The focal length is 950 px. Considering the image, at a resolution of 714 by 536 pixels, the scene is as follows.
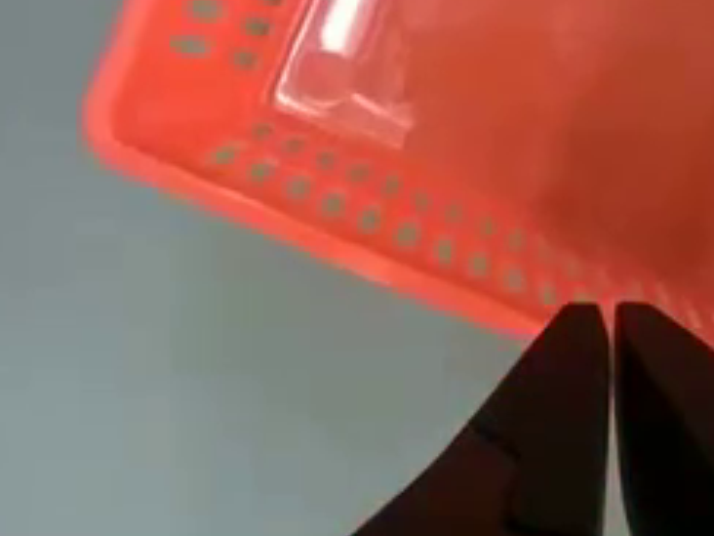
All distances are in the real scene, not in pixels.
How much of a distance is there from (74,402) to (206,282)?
0.043 metres

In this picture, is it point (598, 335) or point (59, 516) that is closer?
point (598, 335)

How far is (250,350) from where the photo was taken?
23.2cm

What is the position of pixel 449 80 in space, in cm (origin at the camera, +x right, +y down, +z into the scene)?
(2.1, -4.3, 21.2)

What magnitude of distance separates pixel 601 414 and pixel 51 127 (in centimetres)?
18.1

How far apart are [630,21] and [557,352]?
5.53 inches

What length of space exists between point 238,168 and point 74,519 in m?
0.110

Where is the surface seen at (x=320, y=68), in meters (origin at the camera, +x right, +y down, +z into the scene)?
(-0.008, -0.045, 0.215)

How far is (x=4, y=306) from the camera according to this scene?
9.29 inches

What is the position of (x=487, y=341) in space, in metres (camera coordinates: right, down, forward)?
(0.032, 0.017, 0.225)

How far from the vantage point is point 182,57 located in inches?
6.69

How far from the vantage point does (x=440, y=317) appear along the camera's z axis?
225 mm

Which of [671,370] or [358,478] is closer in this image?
[671,370]

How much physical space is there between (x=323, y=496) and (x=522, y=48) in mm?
117

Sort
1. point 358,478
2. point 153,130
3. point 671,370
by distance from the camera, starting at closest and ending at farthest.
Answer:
point 671,370 < point 153,130 < point 358,478

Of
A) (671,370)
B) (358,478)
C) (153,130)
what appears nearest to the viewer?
(671,370)

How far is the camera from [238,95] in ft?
0.667

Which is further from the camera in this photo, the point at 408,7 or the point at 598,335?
the point at 408,7

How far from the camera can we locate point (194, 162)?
0.565 feet

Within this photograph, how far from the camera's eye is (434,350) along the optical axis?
227 millimetres

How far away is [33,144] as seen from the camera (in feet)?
0.750

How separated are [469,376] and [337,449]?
36mm

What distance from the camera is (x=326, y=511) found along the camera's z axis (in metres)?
0.237
